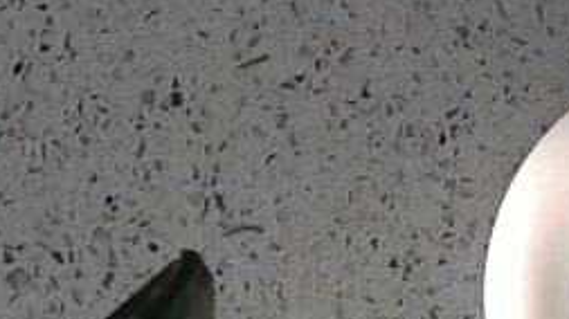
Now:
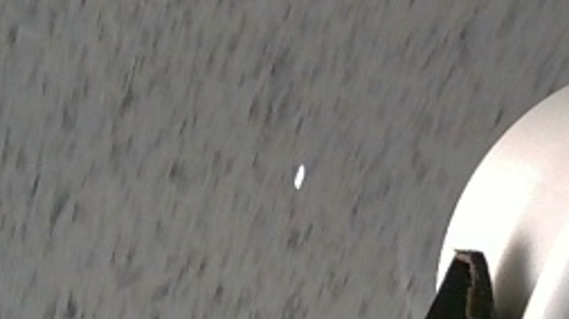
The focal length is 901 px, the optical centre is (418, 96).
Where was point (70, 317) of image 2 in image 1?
[176, 107]
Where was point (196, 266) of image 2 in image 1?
[340, 56]
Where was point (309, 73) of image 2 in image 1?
out of view
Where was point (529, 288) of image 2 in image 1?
on the gripper
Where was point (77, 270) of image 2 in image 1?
[188, 48]
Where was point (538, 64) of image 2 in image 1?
out of view
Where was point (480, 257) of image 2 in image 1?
on the gripper
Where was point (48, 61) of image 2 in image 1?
out of view
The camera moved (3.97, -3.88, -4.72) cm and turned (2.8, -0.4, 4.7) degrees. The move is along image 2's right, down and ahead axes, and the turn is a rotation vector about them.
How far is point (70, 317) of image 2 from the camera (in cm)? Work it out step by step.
Match in image 1: (176, 107)
Lens distortion: small
With the camera's turn undone = (176, 107) rotated by (-2.8, 0.4, -4.7) degrees = (186, 171)
Parallax in y = 171 - 317 = -146 px
Pixels from centre = 171 - 96 = 75 px
Depth = (focal length * move down - pixels from centre * move ahead) / parallax = (901 * (-3.88) - 75 * (-4.72)) / (-146) = (-3495.88 - (-354)) / (-146) = -3141.88 / (-146) = 21.5 cm
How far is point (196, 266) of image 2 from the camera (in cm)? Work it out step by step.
Match in image 1: (340, 56)
Lens distortion: small
With the camera's turn undone = (340, 56) rotated by (-2.8, 0.4, -4.7) degrees = (345, 106)
Parallax in y = 106 - 266 = -160 px
Pixels from centre = 106 - 96 = 10 px
Depth = (focal length * move down - pixels from centre * move ahead) / parallax = (901 * (-3.88) - 10 * (-4.72)) / (-160) = (-3495.88 - (-47.2)) / (-160) = -3448.68 / (-160) = 21.6 cm
